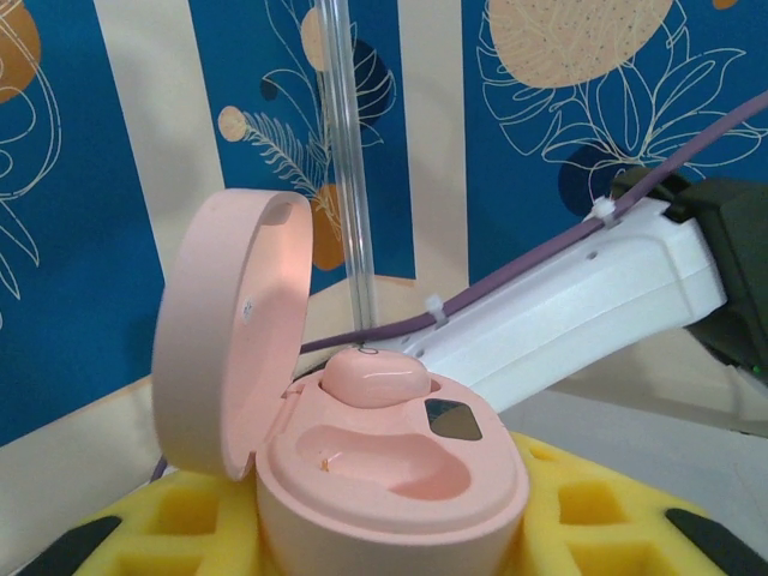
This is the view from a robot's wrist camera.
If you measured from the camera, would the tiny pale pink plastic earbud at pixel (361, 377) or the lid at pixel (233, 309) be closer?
It looks like the lid is nearer.
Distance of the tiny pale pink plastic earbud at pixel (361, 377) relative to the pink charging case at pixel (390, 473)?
Straight line: 2.1 cm.
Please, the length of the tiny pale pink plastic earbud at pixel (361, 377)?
close to 2.0 cm
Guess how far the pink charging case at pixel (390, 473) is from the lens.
Roughly 6.6 cm.
